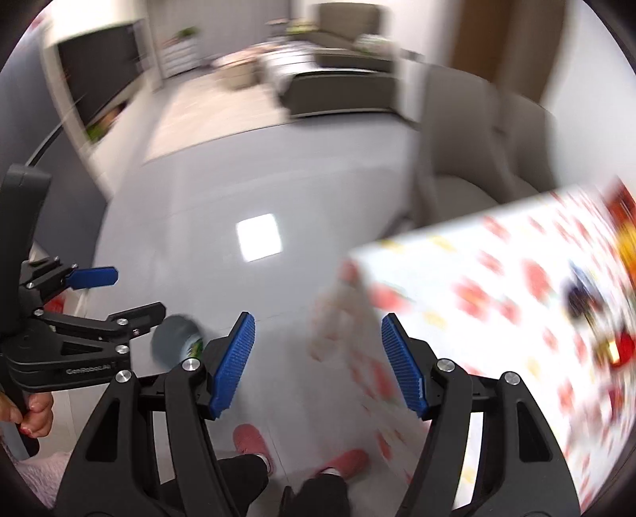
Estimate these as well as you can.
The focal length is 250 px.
> Camera-wise, point column 369, row 214 or the sofa at column 342, row 84, which is closer? Answer in a sentence.
Weighing point column 369, row 214 against the sofa at column 342, row 84 for camera distance, the nearer is point column 369, row 214.
> How far is the sofa at column 342, row 84 from point column 181, row 228? Round it. Answer in a sentence.
Taking depth into account, the sofa at column 342, row 84 and point column 181, row 228 are 1.65 metres apart.
> What's the depth to point column 181, row 228? Round it. Answer in a sentence.
The distance from the camera to point column 181, row 228 comes out to 1.21 metres.
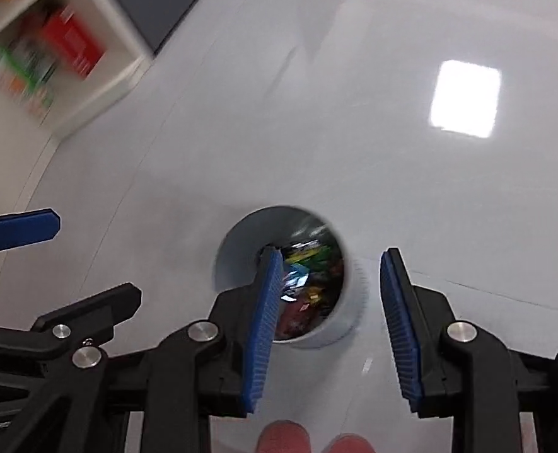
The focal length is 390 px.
> Camera-wise, point column 50, row 299 or the bin at column 292, row 276, which is closer? Answer in a sentence.
Weighing point column 50, row 299 against the bin at column 292, row 276 for camera distance, the nearer is the bin at column 292, row 276.
> How far is the bin at column 292, row 276 from point column 35, row 79? Round it. Answer in a sentence.
Taking depth into account, the bin at column 292, row 276 and point column 35, row 79 are 1.15 metres apart.
> What's the depth to point column 350, row 189? Round it. Answer in a sentence.
The distance from the camera to point column 350, row 189 comes out to 0.87 metres.
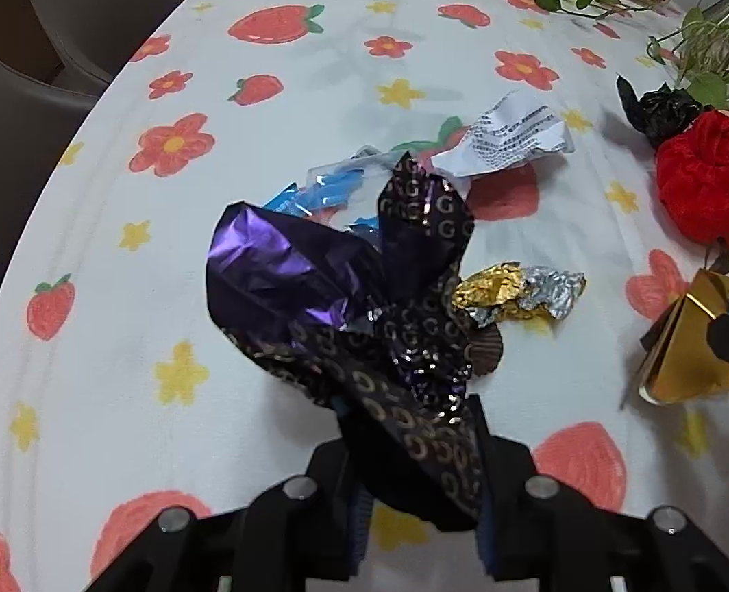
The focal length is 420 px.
> Camera-wise, point column 138, row 38 or the dark purple patterned wrapper at column 350, row 306, which is closer? Answer in a sentence.
Weighing point column 138, row 38 against the dark purple patterned wrapper at column 350, row 306 for camera distance, the nearer is the dark purple patterned wrapper at column 350, row 306.
> How far is point column 202, row 536 from the dark purple patterned wrapper at column 350, row 306? Round it. Answer in a sentence.
Taking depth into account, point column 202, row 536 and the dark purple patterned wrapper at column 350, row 306 are 0.06 metres apart.
> What's the depth to point column 405, row 109? Round it. Answer in a sentence.
The distance from the camera to point column 405, row 109 comes out to 0.24 metres.
